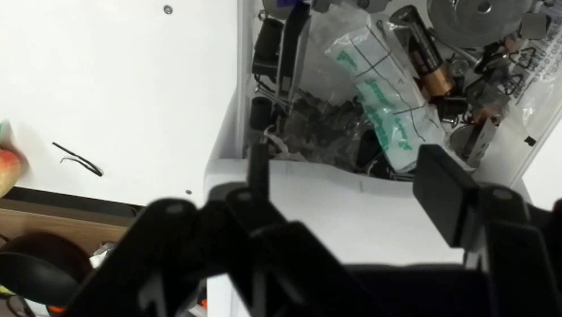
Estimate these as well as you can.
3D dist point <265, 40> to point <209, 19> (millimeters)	129
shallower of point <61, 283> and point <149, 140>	point <149, 140>
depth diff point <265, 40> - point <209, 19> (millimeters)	-110
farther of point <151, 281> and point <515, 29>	point <515, 29>
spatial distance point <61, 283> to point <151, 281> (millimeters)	692
